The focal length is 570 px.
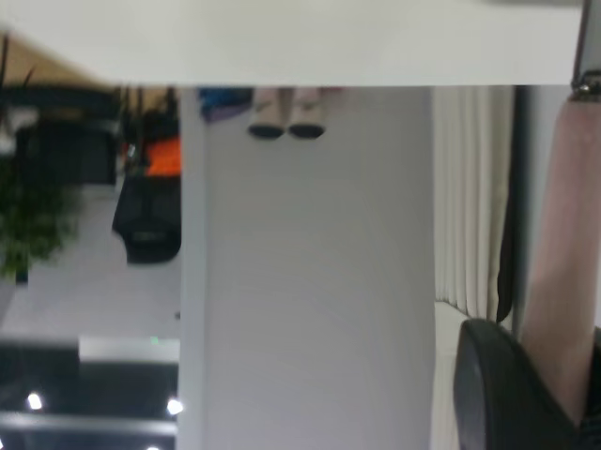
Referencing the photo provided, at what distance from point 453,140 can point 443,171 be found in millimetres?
83

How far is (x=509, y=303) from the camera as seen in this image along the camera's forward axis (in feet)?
3.756

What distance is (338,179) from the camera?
5.067ft

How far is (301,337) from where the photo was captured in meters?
1.558

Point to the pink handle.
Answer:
(563, 263)

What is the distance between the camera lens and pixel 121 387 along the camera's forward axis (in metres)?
4.064

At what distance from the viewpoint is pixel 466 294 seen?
3.986 ft

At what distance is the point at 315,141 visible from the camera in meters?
1.551

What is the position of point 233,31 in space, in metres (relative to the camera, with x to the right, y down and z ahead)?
(-0.056, -0.153, 0.442)

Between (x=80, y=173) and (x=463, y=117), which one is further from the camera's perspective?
(x=80, y=173)

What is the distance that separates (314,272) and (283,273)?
0.085 meters

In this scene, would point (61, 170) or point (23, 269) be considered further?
point (23, 269)

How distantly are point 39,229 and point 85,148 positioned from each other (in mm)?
1015

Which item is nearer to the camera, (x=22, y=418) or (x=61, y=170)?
(x=61, y=170)

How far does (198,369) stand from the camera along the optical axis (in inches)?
62.61

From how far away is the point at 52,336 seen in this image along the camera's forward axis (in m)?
4.110

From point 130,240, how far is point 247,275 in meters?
2.207

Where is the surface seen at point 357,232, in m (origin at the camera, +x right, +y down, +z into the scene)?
(0.135, 0.000, 1.537)
